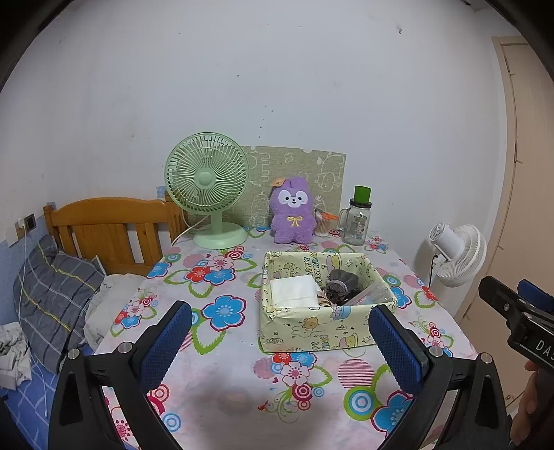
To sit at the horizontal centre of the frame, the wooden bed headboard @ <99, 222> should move right.
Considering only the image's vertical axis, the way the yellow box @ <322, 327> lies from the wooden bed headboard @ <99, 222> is down.
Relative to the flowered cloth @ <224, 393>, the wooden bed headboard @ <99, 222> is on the left in the image.
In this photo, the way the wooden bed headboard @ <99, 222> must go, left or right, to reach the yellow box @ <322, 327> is right.
